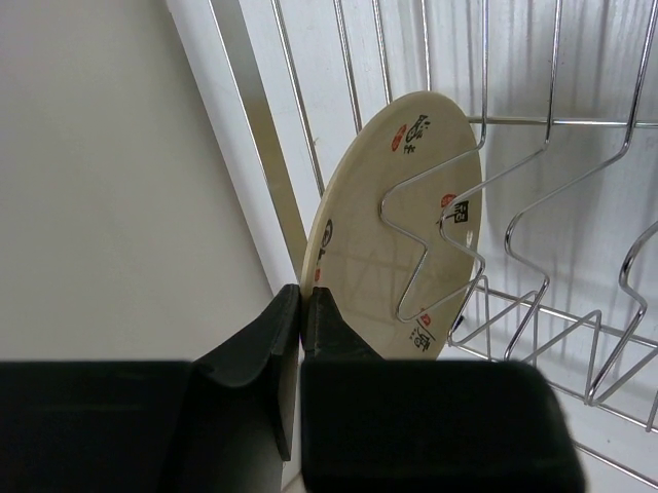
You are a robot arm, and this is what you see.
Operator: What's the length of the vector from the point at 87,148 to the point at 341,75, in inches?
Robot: 10.2 in
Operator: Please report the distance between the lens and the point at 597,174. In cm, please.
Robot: 19.5 cm
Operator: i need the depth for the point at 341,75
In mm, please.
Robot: 277 mm
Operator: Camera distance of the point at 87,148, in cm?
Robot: 38.1 cm
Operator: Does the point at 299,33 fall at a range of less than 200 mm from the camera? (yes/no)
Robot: No
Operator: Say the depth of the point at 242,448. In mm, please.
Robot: 60 mm
